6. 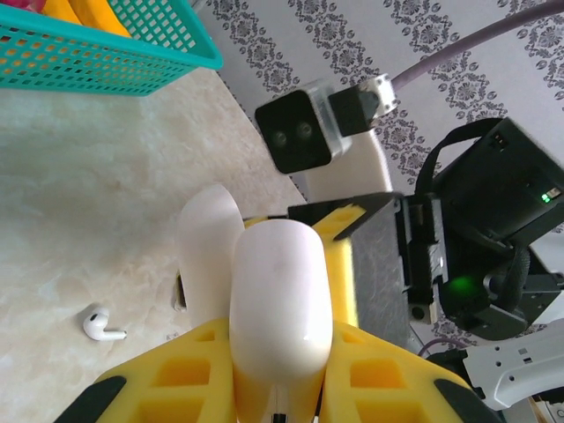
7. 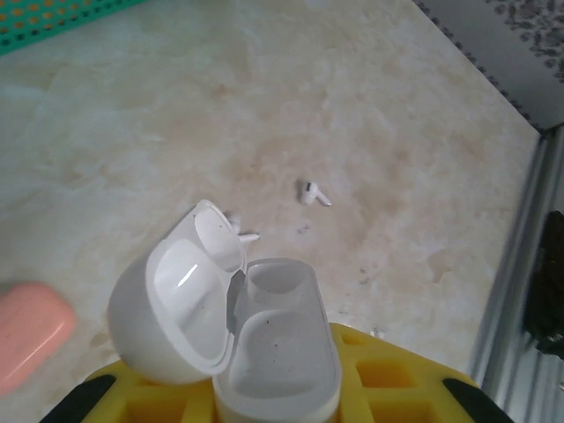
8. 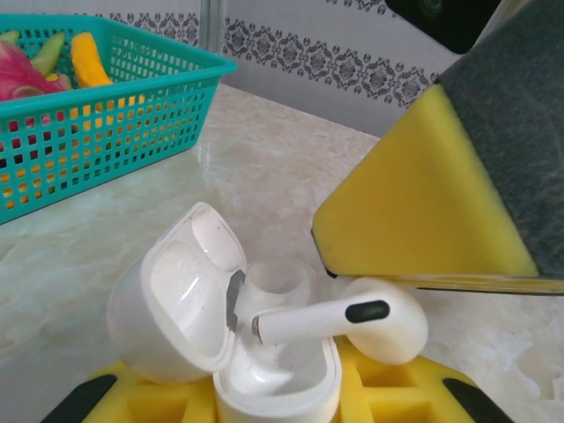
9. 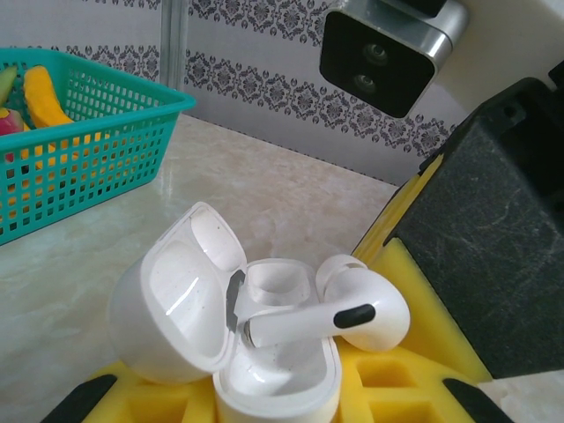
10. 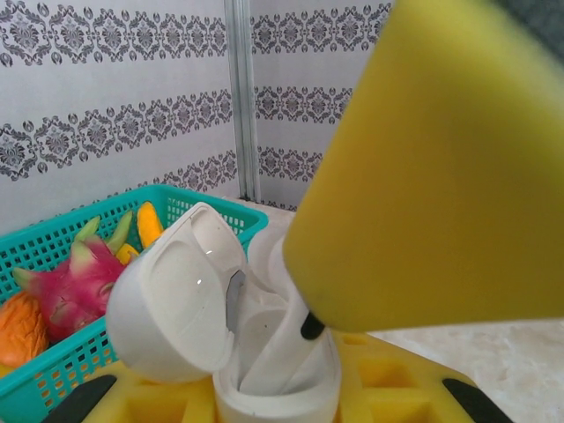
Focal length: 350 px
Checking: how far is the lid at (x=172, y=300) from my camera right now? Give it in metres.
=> It's about 0.052 m away.
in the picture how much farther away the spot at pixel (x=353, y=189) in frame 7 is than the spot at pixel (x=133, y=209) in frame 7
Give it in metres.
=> Estimated 0.093 m.
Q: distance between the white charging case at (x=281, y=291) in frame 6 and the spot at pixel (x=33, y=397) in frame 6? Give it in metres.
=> approx 0.226 m
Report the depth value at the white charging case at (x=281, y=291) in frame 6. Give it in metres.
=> Its depth is about 0.064 m.
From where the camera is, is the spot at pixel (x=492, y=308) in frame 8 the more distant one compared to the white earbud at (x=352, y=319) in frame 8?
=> Yes
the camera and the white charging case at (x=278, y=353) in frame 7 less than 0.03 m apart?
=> No
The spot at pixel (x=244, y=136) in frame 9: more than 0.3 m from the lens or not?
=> Yes
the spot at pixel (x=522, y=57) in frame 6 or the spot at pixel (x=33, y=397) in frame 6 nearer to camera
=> It's the spot at pixel (x=33, y=397) in frame 6.
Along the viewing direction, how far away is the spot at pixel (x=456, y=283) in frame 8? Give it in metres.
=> I'd estimate 0.070 m.
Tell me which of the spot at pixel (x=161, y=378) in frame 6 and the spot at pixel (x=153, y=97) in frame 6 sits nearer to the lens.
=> The spot at pixel (x=161, y=378) in frame 6 is nearer the lens.
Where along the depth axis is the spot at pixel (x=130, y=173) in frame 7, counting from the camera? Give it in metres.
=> That's 0.267 m.
